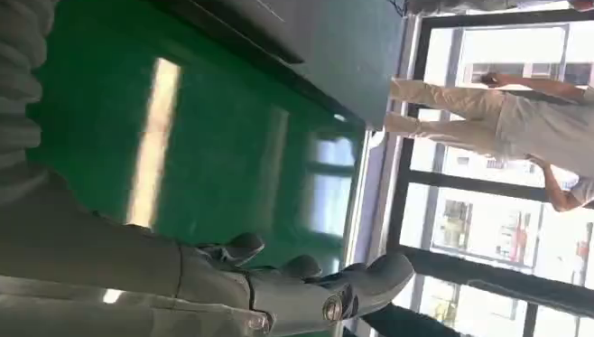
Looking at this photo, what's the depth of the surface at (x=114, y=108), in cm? 35.2 centimetres.
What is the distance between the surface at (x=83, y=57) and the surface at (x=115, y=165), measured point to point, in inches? 3.8 inches.
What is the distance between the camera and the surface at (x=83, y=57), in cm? 32.5 centimetres.
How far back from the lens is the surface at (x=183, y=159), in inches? 16.7 inches.
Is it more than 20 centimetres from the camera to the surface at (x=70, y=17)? Yes.
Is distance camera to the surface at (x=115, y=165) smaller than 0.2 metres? No.
